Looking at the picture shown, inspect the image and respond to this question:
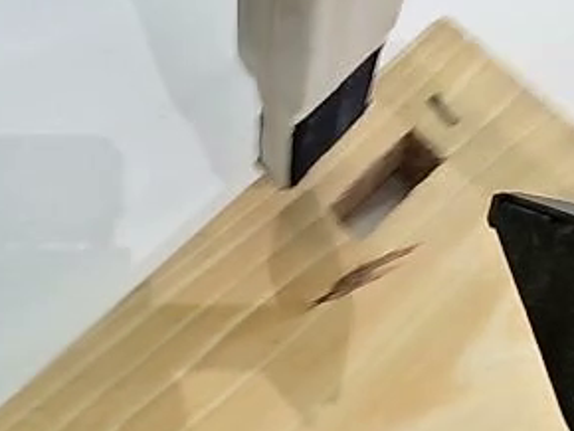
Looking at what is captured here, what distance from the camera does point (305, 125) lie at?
0.134 meters

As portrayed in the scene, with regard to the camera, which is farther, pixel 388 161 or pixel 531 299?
pixel 388 161

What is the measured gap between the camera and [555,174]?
0.176 m

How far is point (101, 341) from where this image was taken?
0.150 meters

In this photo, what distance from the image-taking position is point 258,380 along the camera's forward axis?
150mm

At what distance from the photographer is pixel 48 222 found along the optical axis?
0.180 meters

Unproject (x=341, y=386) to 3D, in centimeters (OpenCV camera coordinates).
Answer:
(1.2, 4.1, 15.2)

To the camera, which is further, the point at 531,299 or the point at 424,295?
the point at 424,295

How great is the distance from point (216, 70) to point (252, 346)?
0.313 feet

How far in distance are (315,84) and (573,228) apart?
55 millimetres

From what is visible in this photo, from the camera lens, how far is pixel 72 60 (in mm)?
195

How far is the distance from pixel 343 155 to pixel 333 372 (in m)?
0.059

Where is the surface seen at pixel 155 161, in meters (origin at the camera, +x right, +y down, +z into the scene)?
(-0.042, -0.018, 0.189)

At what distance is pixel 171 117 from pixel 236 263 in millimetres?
62

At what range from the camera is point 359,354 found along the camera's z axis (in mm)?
155

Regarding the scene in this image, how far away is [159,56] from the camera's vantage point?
7.84 inches

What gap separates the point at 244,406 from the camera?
0.148m

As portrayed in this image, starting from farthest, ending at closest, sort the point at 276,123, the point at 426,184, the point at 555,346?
the point at 426,184 > the point at 276,123 > the point at 555,346

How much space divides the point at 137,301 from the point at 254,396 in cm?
3.7

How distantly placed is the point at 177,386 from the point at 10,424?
0.042 metres

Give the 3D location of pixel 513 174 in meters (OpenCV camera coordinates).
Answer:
(0.060, -0.011, 0.175)

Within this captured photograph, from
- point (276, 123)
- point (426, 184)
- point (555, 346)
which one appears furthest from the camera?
point (426, 184)

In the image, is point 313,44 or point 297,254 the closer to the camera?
point 313,44
